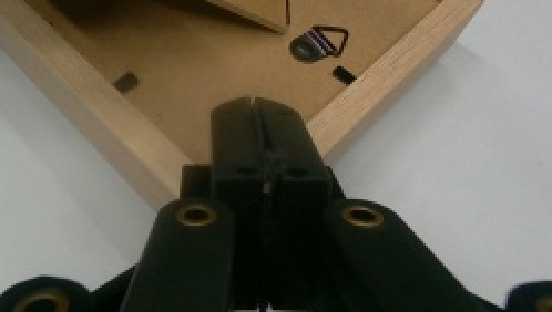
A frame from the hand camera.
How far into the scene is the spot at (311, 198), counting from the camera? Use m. 0.071 m.
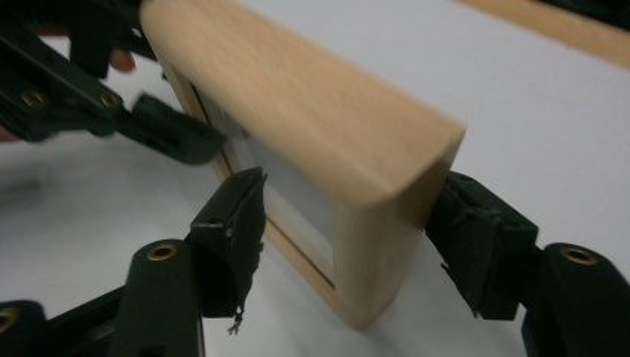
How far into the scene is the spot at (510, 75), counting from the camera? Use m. 0.265 m.
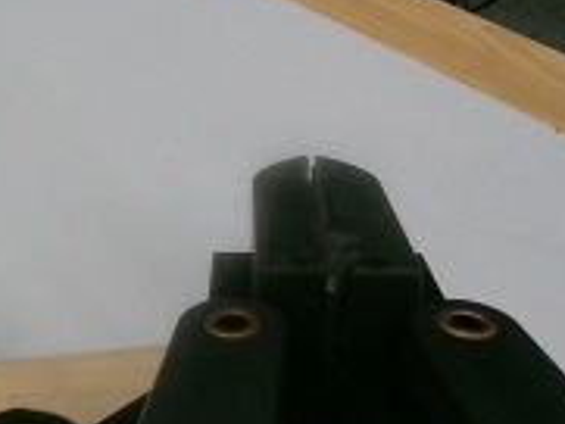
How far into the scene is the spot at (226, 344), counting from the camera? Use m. 0.067 m.
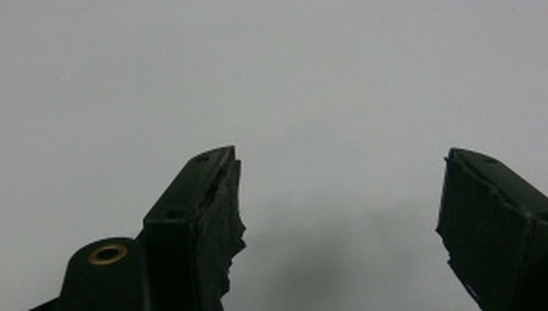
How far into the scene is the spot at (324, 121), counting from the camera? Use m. 0.192 m.
